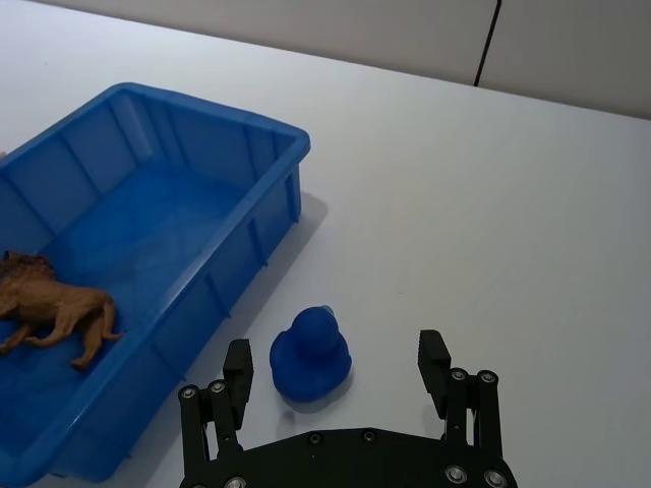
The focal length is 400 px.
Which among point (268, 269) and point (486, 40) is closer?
point (268, 269)

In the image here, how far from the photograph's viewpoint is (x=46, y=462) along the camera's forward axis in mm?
157

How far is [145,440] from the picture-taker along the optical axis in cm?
22.7

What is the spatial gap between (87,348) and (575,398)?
0.297 metres

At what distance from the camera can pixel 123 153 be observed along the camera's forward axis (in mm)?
348

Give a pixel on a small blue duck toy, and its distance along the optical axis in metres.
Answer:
(310,351), 0.218 metres

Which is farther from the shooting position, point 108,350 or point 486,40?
point 486,40

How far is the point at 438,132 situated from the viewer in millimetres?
404

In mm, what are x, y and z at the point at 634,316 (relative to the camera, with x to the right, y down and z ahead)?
(212, 49, 269)

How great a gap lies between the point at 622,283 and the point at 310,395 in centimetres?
23.8

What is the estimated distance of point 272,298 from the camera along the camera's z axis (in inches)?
11.30

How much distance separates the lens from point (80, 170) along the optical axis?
1.037 ft

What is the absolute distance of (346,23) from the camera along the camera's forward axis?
0.468 meters

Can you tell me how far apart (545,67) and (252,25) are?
35.5cm

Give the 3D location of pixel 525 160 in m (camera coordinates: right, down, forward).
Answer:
(0.192, -0.080, 0.375)

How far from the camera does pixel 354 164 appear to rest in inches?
14.86

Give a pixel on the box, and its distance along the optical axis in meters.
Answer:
(255, 133), 0.298 meters

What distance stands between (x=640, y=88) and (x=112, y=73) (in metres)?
0.579

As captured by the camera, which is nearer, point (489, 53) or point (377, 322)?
point (377, 322)
